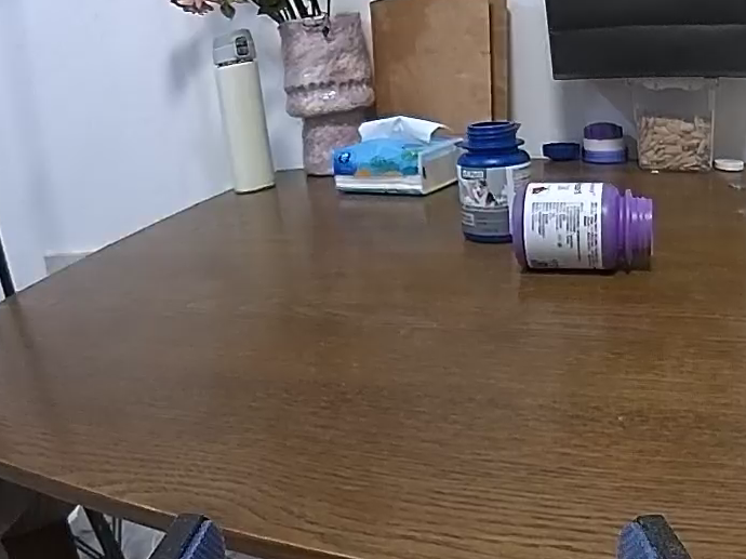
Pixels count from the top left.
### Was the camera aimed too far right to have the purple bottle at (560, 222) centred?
no

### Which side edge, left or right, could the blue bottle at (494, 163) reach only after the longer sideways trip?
left

